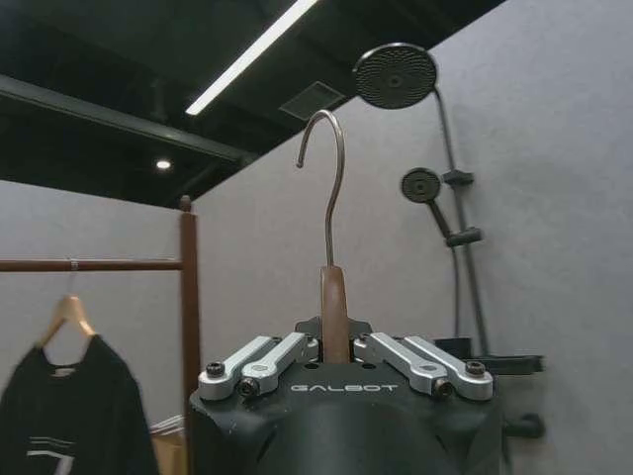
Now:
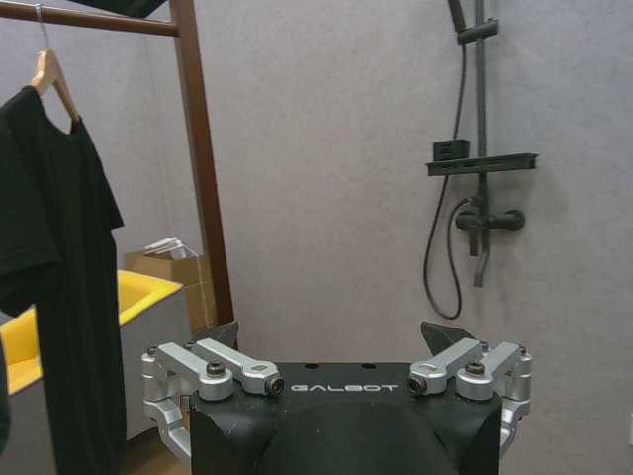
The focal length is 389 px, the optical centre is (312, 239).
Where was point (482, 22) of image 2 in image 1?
[465, 229]
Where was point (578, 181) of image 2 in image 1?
[592, 388]
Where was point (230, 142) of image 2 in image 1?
[263, 323]
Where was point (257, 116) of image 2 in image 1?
[285, 300]
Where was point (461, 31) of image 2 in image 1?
[448, 236]
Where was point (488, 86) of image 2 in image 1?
[481, 284]
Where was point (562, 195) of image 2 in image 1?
[578, 402]
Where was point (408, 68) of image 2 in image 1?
[409, 265]
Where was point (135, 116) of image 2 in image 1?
hidden
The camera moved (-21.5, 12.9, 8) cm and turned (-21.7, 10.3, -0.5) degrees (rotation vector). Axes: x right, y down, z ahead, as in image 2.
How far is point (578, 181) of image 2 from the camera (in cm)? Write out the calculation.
Match in image 1: (592, 388)
Lens distortion: small
Corrected for the turn = (592, 388) rotated by (21.7, -10.3, 0.5) degrees = (483, 229)
Parallax in x = 483 - 578 = -95 px
Pixels from centre = 483 - 312 = 171 px
Depth = (focal length * move right - pixels from centre * move ahead) / parallax = (389 * (-21.5) - 171 * 8) / (-95) = (-8363.5 - 1368) / (-95) = -9731.5 / (-95) = 102.4 cm
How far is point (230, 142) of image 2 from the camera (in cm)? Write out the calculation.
Match in image 1: (263, 323)
Lens distortion: small
Corrected for the turn = (263, 323) rotated by (21.7, -10.3, 0.5) degrees = (189, 173)
Parallax in x = 189 - 230 = -41 px
Pixels from centre = 189 - 312 = -123 px
Depth = (focal length * move right - pixels from centre * move ahead) / parallax = (389 * (-21.5) - (-123) * 8) / (-41) = (-8363.5 - (-984)) / (-41) = -7379.5 / (-41) = 180.0 cm
